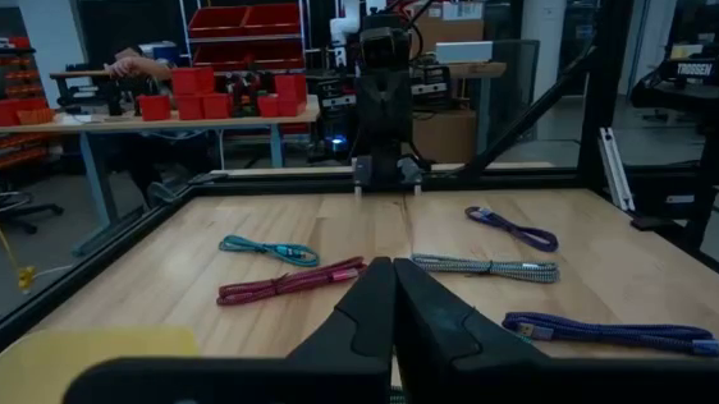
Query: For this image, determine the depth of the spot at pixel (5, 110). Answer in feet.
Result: 7.6
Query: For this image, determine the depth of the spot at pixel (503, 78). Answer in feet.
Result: 8.8
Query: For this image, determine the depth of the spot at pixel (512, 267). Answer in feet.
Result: 1.5
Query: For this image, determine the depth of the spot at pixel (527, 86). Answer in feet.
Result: 9.5
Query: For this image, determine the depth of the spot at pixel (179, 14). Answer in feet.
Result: 14.7
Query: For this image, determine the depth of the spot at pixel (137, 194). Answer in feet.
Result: 11.1
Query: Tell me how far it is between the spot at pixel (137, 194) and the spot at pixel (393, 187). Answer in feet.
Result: 10.6
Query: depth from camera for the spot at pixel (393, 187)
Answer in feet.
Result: 2.5
